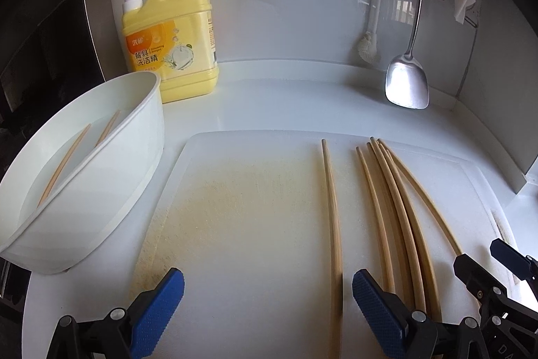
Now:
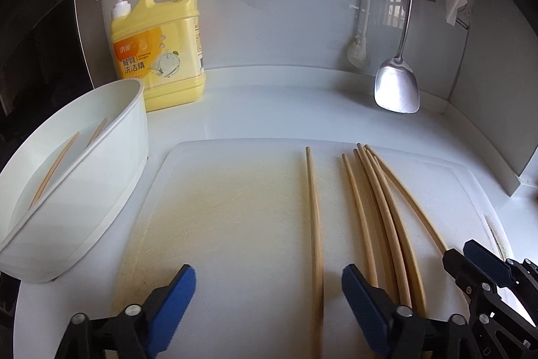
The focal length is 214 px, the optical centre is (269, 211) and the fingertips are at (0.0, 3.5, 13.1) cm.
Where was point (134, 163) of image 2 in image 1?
[150, 154]
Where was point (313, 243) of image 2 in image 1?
[331, 231]
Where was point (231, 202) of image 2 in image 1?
[250, 192]
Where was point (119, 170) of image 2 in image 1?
[136, 162]
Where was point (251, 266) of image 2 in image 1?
[270, 255]
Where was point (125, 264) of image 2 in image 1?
[144, 252]
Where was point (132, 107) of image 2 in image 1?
[151, 97]
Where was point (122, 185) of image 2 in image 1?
[139, 176]
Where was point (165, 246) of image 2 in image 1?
[186, 234]
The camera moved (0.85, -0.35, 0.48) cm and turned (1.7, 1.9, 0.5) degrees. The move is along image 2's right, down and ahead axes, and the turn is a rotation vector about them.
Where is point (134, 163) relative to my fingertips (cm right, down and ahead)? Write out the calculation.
Match in image 1: (150, 154)
Lens distortion: too large to triangulate
Depth by eye: about 15.8 cm
Right of the camera: about -11.9 cm
Down from the camera: about -4.2 cm
From the fingertips = (right, down, depth) - fingertips = (-11.9, -4.2, 15.8) - (0.0, 3.5, 13.1) = (-11.9, -7.7, 2.7) cm
If I closed now, would that point be between the fingertips? no
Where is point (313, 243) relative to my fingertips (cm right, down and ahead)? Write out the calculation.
Match in image 1: (331, 231)
Lens distortion: small
With the camera's turn undone = (331, 231) rotated by (-1.7, -1.9, -0.5) degrees = (324, 237)
Shift in x = 324 - 313 = 11 px
Pixels from centre = 324 - 269 = 55 px
Depth = (focal length * move right - pixels from centre * move ahead) / shift = (214 * 0.85 - 55 * 0.48) / 11 = (181.9 - 26.4) / 11 = 155.5 / 11 = 14.1 cm
Right of the camera = (x - centre x) * depth / focal length = (313 - 269) * 14.1 / 214 = 2.9 cm
Down from the camera = (y - centre y) * depth / focal length = (243 - 211) * 14.1 / 214 = 2.1 cm
From the fingertips = (right, down, depth) - fingertips = (2.9, 2.1, 14.1) - (0.0, 3.5, 13.1) = (2.9, -1.4, 1.0) cm
If I closed now, would that point be between the fingertips? maybe
